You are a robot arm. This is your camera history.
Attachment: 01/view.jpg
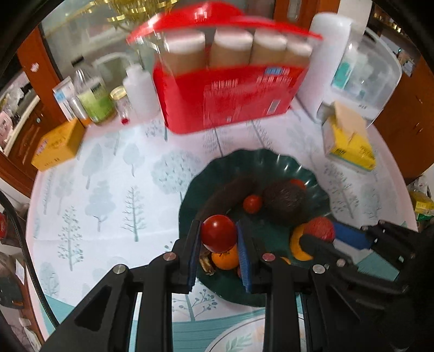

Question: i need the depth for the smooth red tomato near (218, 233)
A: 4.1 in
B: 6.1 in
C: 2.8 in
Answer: A

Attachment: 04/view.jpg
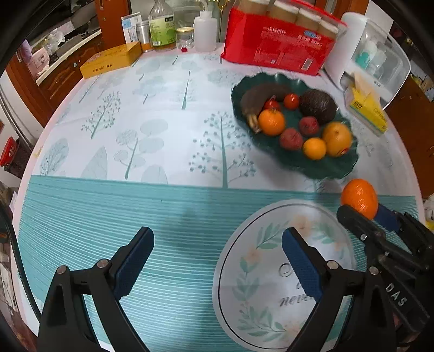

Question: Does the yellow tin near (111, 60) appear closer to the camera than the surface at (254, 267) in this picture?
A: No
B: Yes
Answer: A

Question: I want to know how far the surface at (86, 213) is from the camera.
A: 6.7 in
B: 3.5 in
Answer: A

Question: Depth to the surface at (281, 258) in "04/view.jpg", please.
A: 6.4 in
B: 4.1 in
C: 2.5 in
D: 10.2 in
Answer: A

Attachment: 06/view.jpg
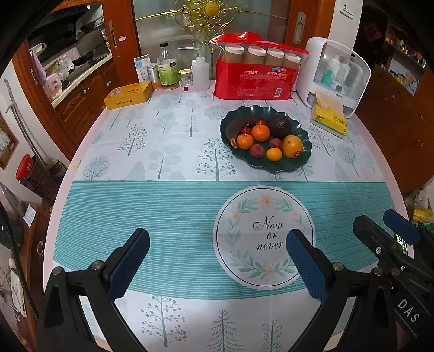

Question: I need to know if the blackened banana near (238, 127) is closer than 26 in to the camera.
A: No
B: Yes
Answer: B

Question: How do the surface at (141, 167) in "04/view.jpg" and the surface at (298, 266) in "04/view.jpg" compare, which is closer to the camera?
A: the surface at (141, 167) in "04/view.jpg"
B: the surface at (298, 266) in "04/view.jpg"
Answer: B

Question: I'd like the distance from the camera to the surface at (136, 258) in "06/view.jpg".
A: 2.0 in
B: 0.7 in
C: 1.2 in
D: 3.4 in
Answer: D

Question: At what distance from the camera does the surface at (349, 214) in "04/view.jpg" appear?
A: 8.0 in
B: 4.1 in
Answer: B

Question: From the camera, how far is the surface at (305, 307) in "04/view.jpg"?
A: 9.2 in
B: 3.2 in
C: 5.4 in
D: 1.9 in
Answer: C

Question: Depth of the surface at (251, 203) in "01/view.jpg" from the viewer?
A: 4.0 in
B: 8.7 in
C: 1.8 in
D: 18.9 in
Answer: B

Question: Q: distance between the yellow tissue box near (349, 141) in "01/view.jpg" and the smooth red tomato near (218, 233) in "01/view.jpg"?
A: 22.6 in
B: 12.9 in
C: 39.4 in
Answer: B

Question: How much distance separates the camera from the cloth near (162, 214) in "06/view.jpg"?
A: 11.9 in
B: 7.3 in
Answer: A

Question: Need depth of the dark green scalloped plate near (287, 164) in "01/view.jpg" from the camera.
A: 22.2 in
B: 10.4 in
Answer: B

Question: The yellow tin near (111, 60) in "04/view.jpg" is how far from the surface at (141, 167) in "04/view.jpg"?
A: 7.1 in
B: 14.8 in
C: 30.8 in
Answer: B

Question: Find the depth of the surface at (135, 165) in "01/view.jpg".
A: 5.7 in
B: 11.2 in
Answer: B

